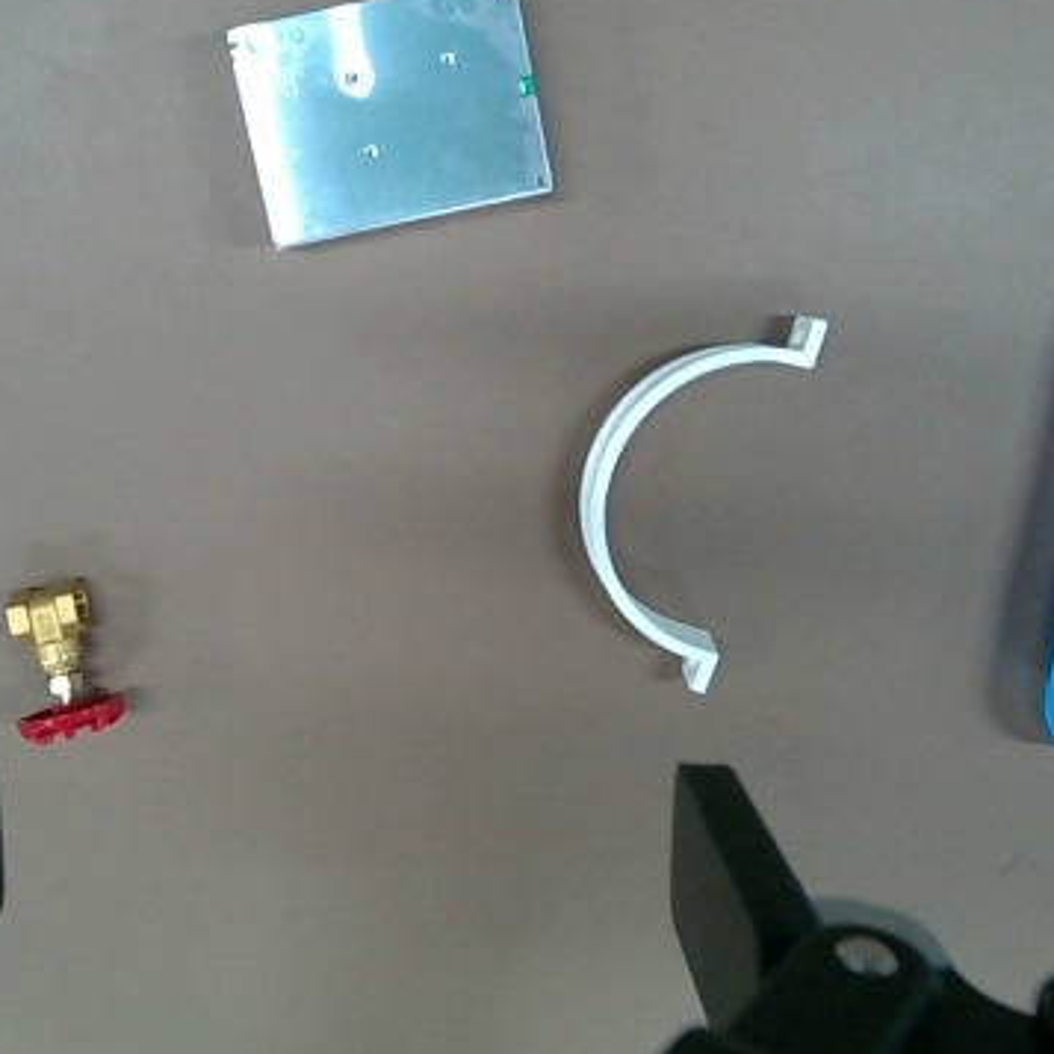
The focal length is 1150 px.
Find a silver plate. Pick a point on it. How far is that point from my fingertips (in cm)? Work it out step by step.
Where the fingertips would meet: pixel (336, 826), depth ≈ 16.4 cm
Silver plate: pixel (388, 107), depth ≈ 51.3 cm
Forward = object depth - fingertip depth = 51.3 - 16.4 = 34.9 cm
Right of the fingertips ≈ 0.1 cm
Down from the fingertips ≈ -19.0 cm
Total distance = √(forward² + right² + down²) = √(34.9² + 0.1² + (-19.0)²) = 39.7 cm
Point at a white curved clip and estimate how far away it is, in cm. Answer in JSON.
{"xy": [689, 645], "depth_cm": 58.1}
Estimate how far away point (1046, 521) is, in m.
0.611
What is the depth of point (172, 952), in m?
0.620
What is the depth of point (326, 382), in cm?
57.3
